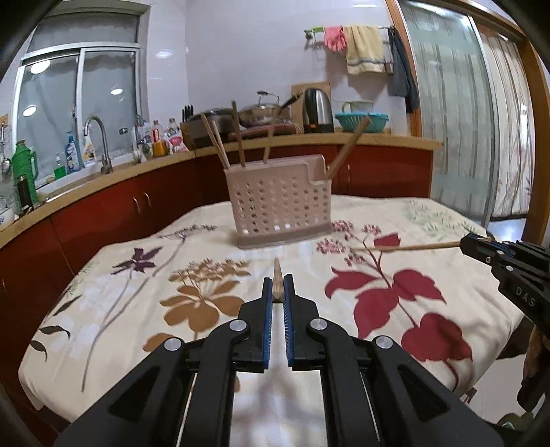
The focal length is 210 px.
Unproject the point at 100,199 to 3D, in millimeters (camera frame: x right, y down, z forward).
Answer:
(-645, -117, 568)

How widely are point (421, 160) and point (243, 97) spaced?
1273 mm

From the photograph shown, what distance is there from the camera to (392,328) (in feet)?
0.62

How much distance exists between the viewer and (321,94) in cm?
80.1

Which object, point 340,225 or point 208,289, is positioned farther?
point 340,225

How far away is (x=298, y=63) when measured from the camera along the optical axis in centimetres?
105.7

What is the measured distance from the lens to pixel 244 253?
37.2cm

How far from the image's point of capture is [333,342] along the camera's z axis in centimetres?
6.5

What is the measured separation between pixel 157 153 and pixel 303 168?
1225mm

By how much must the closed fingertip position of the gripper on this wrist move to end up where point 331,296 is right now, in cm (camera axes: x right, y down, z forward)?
(7.0, 4.8, 12.1)

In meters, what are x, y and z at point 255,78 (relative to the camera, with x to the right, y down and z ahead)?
(-0.150, -1.094, 1.211)

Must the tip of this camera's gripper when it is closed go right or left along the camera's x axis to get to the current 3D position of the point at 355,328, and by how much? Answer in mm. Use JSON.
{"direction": "right", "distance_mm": 87}

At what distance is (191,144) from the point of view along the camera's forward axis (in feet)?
3.79

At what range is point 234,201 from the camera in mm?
348

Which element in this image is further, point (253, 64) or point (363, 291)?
point (253, 64)

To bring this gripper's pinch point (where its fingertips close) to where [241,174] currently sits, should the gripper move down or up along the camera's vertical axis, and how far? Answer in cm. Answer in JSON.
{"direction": "up", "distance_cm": 12.6}

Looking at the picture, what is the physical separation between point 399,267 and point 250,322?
28.3 centimetres

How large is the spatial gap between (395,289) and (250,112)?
105.9 centimetres

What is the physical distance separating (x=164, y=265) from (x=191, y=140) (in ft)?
3.33

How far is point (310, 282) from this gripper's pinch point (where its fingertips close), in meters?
0.16

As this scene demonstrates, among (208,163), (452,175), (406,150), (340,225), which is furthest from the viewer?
(452,175)

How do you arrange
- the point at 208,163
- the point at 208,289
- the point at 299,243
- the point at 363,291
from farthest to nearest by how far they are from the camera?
the point at 208,163
the point at 299,243
the point at 208,289
the point at 363,291

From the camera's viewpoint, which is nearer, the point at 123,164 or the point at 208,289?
the point at 208,289

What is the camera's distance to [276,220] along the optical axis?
0.37 meters

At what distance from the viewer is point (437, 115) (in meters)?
1.00

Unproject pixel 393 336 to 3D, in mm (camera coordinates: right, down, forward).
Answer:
(126, 113, 181)

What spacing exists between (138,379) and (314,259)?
12.14 inches
